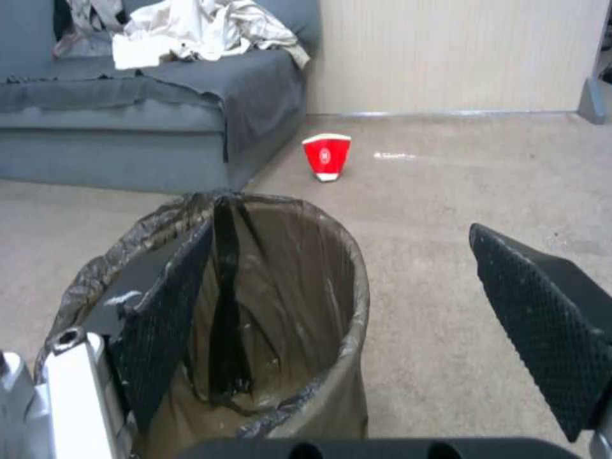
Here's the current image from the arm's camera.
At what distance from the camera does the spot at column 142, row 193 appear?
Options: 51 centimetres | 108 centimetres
108 centimetres
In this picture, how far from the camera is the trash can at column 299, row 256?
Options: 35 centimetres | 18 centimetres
35 centimetres
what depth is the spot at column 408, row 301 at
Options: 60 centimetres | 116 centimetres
60 centimetres
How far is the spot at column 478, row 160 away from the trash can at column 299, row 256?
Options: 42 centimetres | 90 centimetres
90 centimetres
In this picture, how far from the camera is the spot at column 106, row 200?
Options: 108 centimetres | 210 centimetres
108 centimetres
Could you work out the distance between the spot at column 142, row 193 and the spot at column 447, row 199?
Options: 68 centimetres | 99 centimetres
99 centimetres
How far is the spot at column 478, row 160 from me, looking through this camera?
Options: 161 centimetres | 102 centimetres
102 centimetres
